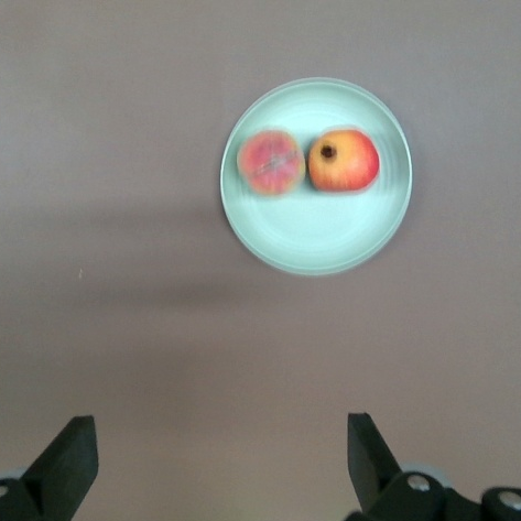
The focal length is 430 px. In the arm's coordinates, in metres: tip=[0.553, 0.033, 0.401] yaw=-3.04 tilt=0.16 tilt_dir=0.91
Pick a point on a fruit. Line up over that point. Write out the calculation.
Fruit: pixel (271, 156)
Going straight down, the gripper lands at: (272, 242)
Gap right in the picture ≈ 0.002 m
Gap up in the picture ≈ 0.104 m
Picture right, in the arm's axes = (cos(yaw), sin(yaw)) = (cos(-3.04), sin(-3.04)) = (-0.995, -0.101)
Picture up, in the arm's axes = (-sin(yaw), cos(yaw)) = (0.101, -0.995)
Move = gap right × picture right + gap up × picture up = 0.002 × (-0.995, -0.101) + 0.104 × (0.101, -0.995) = (0.009, -0.104) m
Target = tip + move = (0.553, 0.033) + (0.009, -0.104) = (0.562, -0.071) m
Length of the move = √(0.009² + (-0.104)²) = 0.104 m
Lined up before moving (within 0.02 m)? 0.104 ≥ 0.02, so no
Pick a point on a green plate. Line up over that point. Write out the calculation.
Green plate: pixel (307, 231)
Going straight down, the gripper lands at: (272, 242)
Gap right in the picture ≈ 0.044 m
Gap up in the picture ≈ 0.013 m
Picture right, in the arm's axes = (cos(yaw), sin(yaw)) = (cos(-3.04), sin(-3.04)) = (-0.995, -0.101)
Picture up, in the arm's axes = (-sin(yaw), cos(yaw)) = (0.101, -0.995)
Move = gap right × picture right + gap up × picture up = 0.044 × (-0.995, -0.101) + 0.013 × (0.101, -0.995) = (-0.042, -0.017) m
Target = tip + move = (0.553, 0.033) + (-0.042, -0.017) = (0.511, 0.016) m
Length of the move = √((-0.042)² + (-0.017)²) = 0.045 m
Lined up before moving (within 0.02 m)? 0.045 ≥ 0.02, so no
